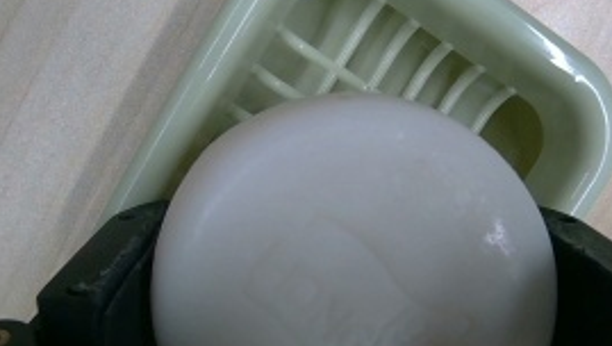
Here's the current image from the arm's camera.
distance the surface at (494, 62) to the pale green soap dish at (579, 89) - 0.017 m
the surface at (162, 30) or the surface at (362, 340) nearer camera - the surface at (362, 340)
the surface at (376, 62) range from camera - 0.115 m
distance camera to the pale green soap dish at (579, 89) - 0.102 m
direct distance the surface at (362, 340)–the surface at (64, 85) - 0.096 m
